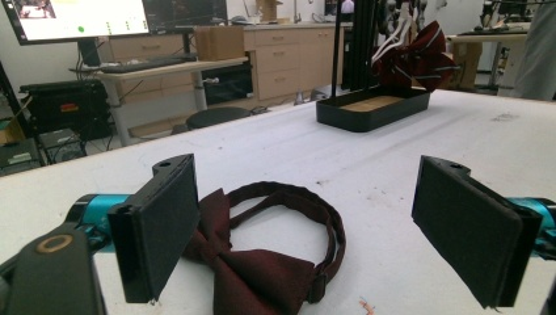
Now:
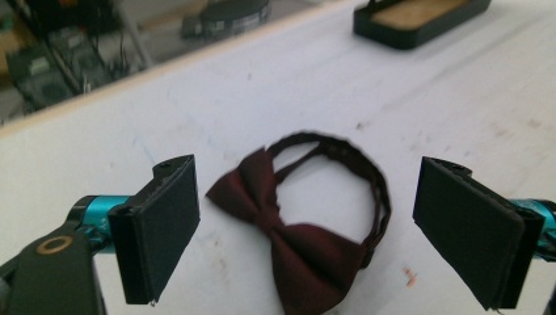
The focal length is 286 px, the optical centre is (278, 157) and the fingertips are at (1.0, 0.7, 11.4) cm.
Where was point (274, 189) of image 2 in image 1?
[228, 229]
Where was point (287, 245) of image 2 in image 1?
[231, 270]
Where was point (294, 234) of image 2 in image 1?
[239, 258]
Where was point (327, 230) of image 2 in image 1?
[276, 252]
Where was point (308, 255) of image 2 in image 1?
[253, 278]
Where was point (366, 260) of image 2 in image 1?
[317, 287]
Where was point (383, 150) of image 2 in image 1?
[340, 200]
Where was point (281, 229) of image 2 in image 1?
[226, 254]
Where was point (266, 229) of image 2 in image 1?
[212, 256]
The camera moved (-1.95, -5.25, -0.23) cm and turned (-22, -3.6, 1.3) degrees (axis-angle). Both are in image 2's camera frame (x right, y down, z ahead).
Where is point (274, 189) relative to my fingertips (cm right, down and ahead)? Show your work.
In image 1: (228, 229)
Lens distortion: small
Corrected for the turn = (228, 229) rotated by (22, 3.6, -1.3) degrees = (248, 118)
Parallax in y = 118 - 189 = -71 px
Pixels from centre = 118 - 157 = -39 px
Depth = (focal length * move down - pixels from centre * move ahead) / parallax = (286 * (-5.25) - (-39) * (-0.23)) / (-71) = (-1501.5 - 8.97) / (-71) = -1510.47 / (-71) = 21.3 cm
Right of the camera = (x - centre x) * depth / focal length = (274 - 278) * 21.3 / 286 = -0.3 cm
Down from the camera = (y - centre y) * depth / focal length = (189 - 157) * 21.3 / 286 = 2.4 cm
From the fingertips = (right, down, depth) - fingertips = (-0.3, 2.4, 21.3) - (1.0, 0.7, 11.4) = (-1.3, 1.7, 9.9) cm
Would the fingertips close on that exact spot? no
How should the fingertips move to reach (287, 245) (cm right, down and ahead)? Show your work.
In image 1: (231, 270)
Lens distortion: small
Corrected for the turn = (231, 270) rotated by (22, 3.6, -1.3) degrees = (253, 155)
Parallax in y = 155 - 245 = -90 px
Pixels from centre = 155 - 157 = -2 px
Depth = (focal length * move down - pixels from centre * move ahead) / parallax = (286 * (-5.25) - (-2) * (-0.23)) / (-90) = (-1501.5 - 0.46) / (-90) = -1501.96 / (-90) = 16.7 cm
Right of the camera = (x - centre x) * depth / focal length = (287 - 278) * 16.7 / 286 = 0.5 cm
Down from the camera = (y - centre y) * depth / focal length = (245 - 157) * 16.7 / 286 = 5.1 cm
From the fingertips = (right, down, depth) - fingertips = (0.5, 5.1, 16.7) - (1.0, 0.7, 11.4) = (-0.5, 4.4, 5.3) cm
Would the fingertips close on that exact spot? no
